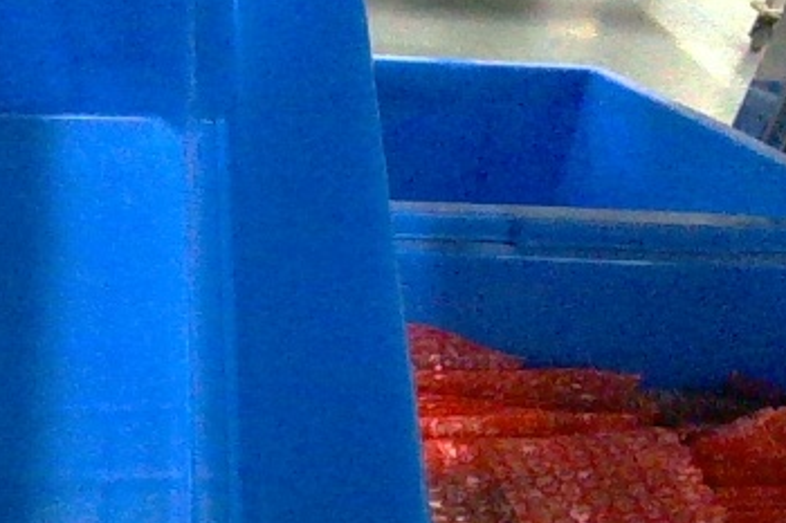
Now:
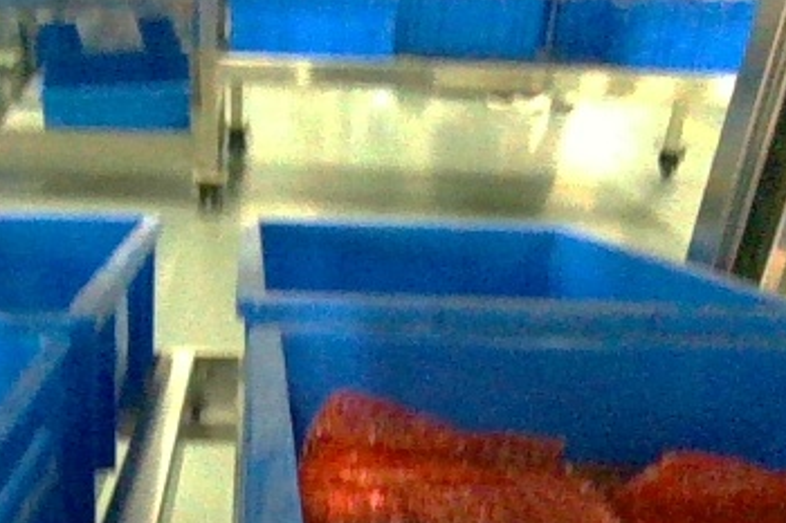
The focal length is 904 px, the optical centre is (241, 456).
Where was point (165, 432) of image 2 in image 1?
hidden
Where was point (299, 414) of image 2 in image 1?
hidden
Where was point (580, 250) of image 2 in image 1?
[619, 100]
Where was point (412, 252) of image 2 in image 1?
[430, 94]
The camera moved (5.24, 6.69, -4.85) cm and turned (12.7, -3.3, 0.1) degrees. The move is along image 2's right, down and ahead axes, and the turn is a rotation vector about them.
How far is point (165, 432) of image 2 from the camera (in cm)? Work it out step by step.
Match in image 1: hidden, so can't triangulate
Estimated depth: about 80.1 cm
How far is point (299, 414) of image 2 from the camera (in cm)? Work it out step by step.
Match in image 1: hidden, so can't triangulate
Estimated depth: about 52.5 cm
